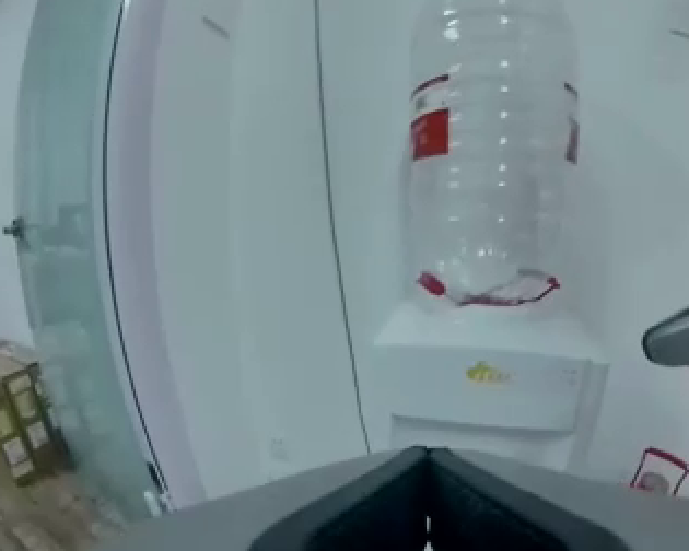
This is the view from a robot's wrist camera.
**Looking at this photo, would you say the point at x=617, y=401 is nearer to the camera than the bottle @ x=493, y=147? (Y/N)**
N

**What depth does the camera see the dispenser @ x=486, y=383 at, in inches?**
14 in

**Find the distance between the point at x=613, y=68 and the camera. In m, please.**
0.44 m

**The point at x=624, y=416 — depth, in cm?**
54 cm

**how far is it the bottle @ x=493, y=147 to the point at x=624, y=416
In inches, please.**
27 in

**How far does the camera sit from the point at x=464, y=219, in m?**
0.40 m

